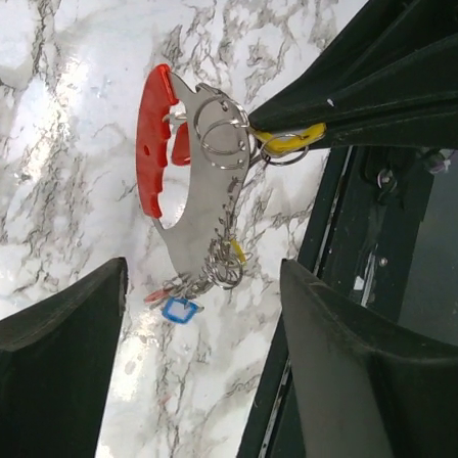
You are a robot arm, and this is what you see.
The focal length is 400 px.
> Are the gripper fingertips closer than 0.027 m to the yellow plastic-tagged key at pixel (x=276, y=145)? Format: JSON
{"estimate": false}
